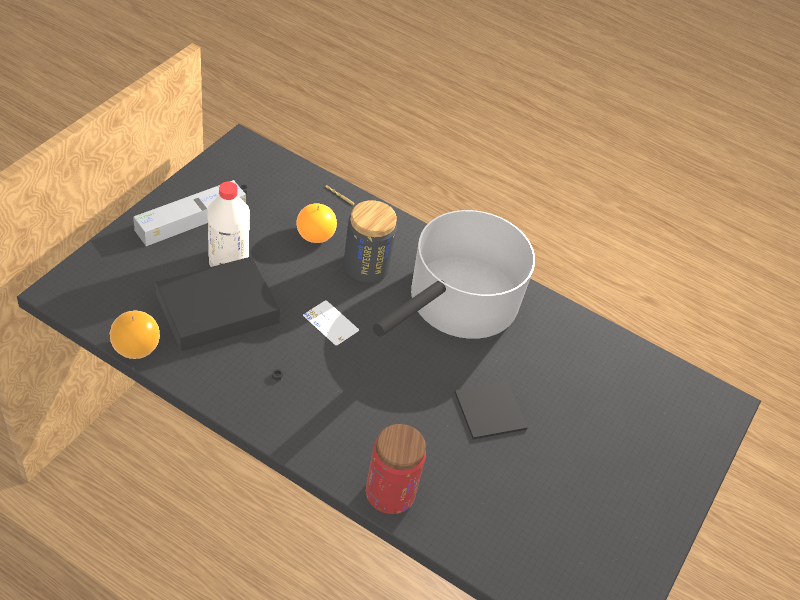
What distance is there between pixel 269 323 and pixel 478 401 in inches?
14.60

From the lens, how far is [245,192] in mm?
1893

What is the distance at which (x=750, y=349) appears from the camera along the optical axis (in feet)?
8.934

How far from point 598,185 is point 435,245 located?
141.7 cm

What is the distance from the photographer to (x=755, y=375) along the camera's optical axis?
104.90 inches

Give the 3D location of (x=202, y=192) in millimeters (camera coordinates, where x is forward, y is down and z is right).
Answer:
(1833, -195, -358)

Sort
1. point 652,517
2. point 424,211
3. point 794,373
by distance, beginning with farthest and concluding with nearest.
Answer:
point 424,211 → point 794,373 → point 652,517

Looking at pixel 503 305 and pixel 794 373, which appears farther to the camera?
pixel 794 373

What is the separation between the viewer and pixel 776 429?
8.382ft

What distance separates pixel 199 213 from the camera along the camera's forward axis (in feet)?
5.919

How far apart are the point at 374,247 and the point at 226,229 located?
0.816ft

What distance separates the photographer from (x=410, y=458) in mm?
1400

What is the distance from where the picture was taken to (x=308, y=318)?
1717 mm

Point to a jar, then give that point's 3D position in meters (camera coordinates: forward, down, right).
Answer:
(395, 468), at (1.398, 0.233, -0.006)

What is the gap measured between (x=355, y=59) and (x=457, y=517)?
2.182m

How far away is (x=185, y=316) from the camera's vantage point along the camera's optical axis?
164.1cm

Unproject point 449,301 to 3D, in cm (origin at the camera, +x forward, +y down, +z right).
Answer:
(167.3, 0.2, 8.2)

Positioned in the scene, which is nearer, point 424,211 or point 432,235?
point 432,235

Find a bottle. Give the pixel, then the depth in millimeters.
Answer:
(228, 226), 1671 millimeters
